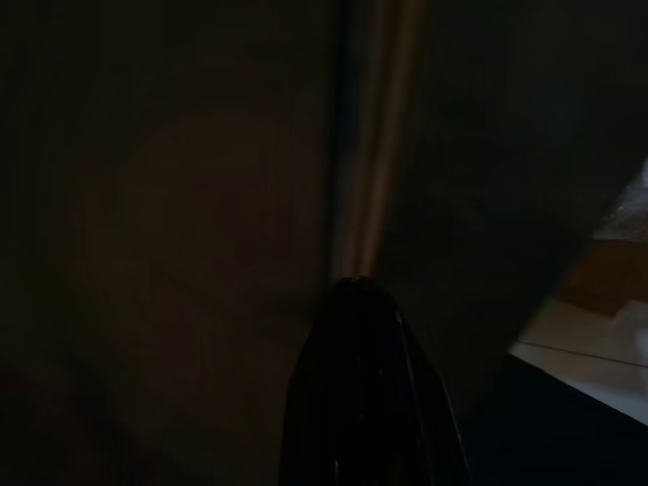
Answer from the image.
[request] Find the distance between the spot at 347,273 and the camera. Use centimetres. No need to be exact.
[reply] 10 centimetres
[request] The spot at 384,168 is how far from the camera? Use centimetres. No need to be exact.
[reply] 9 centimetres
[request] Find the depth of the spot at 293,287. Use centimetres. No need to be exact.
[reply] 10 centimetres
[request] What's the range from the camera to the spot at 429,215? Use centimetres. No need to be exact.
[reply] 10 centimetres
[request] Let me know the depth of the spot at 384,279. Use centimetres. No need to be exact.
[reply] 10 centimetres
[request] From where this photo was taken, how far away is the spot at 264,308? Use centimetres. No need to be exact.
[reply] 11 centimetres
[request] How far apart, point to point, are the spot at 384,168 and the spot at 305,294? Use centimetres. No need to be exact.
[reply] 4 centimetres
